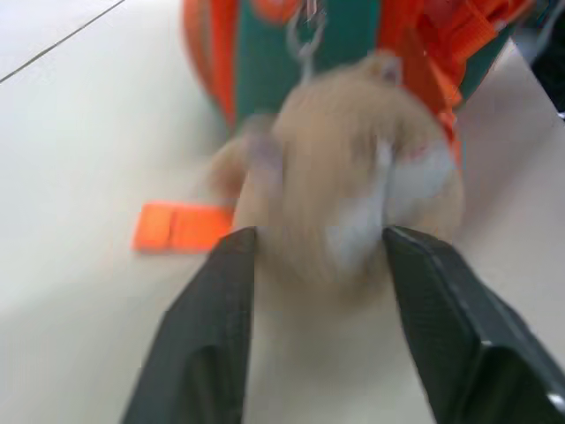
> depth from camera for the spot at x=313, y=268
Options: 9.1 cm | 19.6 cm
9.1 cm
> Please tell me the depth of the plush toy near x=353, y=195 as seen from the camera.
Options: 14.5 cm | 9.0 cm
9.0 cm
> Looking at this photo, what's the depth of the spot at x=263, y=264?
Options: 9.8 cm | 2.2 cm | 4.7 cm
9.8 cm
> distance from camera to the spot at x=399, y=192?
Options: 52.4 cm | 29.9 cm | 17.1 cm | 9.8 cm
9.8 cm
> Let me know the depth of the spot at x=357, y=193.
Options: 1.6 cm | 2.8 cm | 9.0 cm | 5.0 cm
9.0 cm
